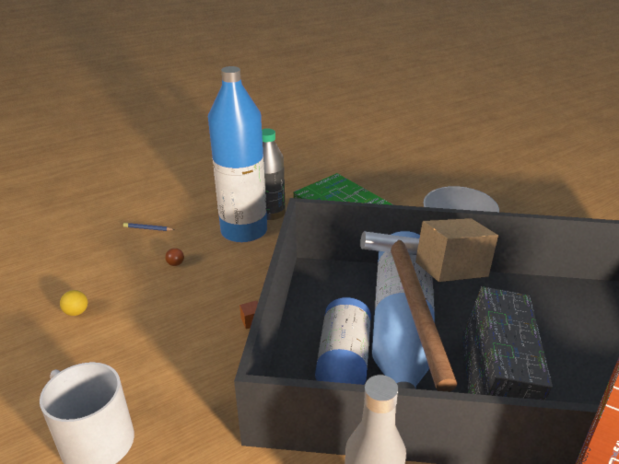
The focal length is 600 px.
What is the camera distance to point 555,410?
2.154ft

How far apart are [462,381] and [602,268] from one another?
0.360m

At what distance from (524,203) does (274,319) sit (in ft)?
2.071

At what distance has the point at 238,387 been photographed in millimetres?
701

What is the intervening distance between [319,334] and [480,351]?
24.9 cm

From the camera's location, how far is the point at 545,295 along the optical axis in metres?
0.987

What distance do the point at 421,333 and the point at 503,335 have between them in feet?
0.347

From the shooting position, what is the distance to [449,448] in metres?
0.718

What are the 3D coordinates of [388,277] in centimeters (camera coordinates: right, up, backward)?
(11.9, -6.9, -90.6)

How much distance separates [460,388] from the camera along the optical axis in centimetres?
83.0

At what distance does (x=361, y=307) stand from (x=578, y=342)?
33.8 centimetres

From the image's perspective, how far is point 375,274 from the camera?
103.6cm

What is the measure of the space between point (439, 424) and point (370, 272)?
38.0cm

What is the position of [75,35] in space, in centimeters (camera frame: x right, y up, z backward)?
(-79.7, 67.3, -211.9)

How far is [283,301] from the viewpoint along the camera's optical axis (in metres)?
0.955

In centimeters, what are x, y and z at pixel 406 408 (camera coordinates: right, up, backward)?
(11.1, -20.2, -68.6)

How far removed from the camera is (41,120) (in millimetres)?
1557

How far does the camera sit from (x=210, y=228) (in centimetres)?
115.9
